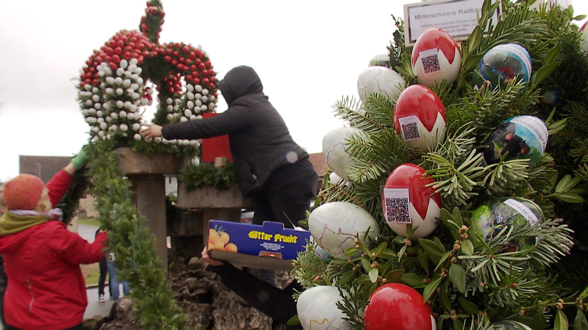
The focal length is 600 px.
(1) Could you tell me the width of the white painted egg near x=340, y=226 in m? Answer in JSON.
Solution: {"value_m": 0.051}
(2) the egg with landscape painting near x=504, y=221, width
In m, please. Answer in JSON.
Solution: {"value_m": 0.041}
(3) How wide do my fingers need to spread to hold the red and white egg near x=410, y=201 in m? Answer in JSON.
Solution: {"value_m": 0.048}
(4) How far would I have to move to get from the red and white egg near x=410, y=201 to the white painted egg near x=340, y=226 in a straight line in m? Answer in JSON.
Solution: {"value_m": 0.071}
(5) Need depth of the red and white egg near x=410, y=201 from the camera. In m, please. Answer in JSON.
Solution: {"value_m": 0.475}
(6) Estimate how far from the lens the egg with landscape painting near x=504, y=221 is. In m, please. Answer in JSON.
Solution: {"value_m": 0.460}
